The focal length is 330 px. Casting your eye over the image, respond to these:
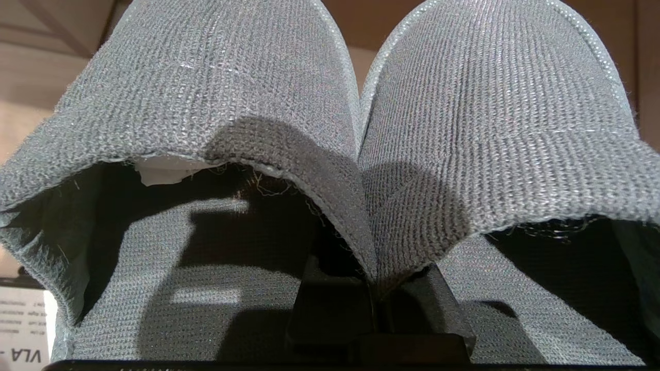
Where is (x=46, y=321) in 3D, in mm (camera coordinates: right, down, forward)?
(-312, 148, 359)

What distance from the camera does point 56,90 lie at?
0.66m

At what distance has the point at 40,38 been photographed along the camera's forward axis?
66.8 cm

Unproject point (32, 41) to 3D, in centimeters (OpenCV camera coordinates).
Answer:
(-60.9, -29.4, 67.2)

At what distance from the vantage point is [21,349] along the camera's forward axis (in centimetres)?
35.9

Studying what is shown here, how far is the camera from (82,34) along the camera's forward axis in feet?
2.07

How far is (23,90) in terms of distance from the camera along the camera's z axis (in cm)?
65.4

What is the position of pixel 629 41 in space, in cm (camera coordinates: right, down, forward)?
(65.7, -31.7, 72.9)

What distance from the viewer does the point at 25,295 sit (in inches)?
14.40

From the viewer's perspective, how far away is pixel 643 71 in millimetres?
707

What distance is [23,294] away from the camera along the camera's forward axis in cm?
36.6

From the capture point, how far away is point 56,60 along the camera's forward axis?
667 mm
